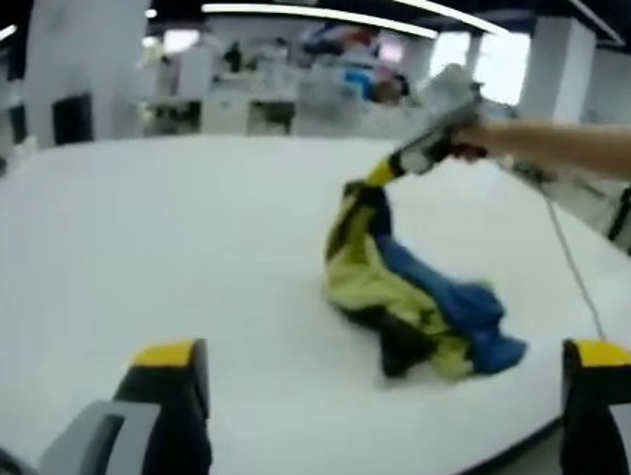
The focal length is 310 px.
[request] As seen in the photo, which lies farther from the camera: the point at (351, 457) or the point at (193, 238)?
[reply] point at (193, 238)
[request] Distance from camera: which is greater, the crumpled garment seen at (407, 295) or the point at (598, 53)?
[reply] point at (598, 53)
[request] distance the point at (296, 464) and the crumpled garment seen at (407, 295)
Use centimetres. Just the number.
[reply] 22.7
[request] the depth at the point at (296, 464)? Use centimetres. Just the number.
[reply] 23.1
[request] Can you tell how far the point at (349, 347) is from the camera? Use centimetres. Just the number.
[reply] 36.1
